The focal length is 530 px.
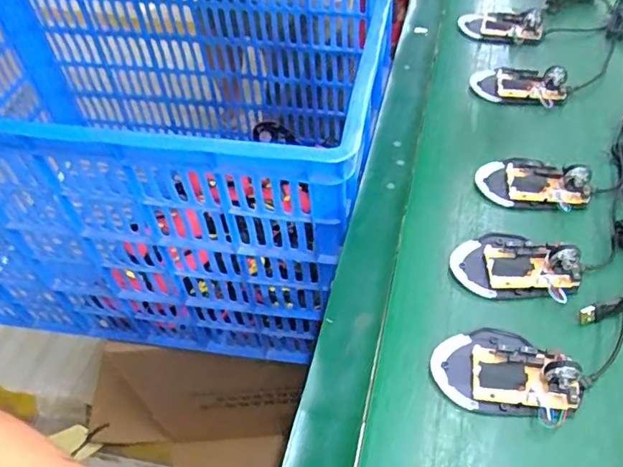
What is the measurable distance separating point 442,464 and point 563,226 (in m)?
0.26

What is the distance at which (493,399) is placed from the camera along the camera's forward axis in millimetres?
377

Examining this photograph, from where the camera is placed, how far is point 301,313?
2.294 feet

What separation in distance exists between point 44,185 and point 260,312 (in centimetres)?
28.6

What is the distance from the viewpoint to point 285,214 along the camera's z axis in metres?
0.57

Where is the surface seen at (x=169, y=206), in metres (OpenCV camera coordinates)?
(-0.152, -0.026, 0.597)

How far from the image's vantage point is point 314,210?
548mm

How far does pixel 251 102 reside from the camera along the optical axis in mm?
1016

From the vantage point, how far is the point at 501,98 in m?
0.64

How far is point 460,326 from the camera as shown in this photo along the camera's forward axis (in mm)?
424

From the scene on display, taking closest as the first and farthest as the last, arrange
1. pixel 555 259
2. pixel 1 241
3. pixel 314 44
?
pixel 555 259
pixel 1 241
pixel 314 44

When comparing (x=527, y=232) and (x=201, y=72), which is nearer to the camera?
(x=527, y=232)

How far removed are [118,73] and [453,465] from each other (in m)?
0.92

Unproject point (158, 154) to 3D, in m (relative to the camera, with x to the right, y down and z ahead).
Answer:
(-0.143, -0.072, 0.532)

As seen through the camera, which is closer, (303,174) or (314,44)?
(303,174)

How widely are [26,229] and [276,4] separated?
1.618ft

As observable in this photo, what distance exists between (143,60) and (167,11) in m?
0.11

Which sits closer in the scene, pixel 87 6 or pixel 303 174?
pixel 303 174

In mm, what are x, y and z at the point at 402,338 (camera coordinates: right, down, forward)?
(75, 87, 423)

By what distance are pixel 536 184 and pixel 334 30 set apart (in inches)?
19.27

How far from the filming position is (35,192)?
24.52 inches

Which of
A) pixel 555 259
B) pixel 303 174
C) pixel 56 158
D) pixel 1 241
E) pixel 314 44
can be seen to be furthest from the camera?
pixel 314 44

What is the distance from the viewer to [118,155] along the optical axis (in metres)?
0.54
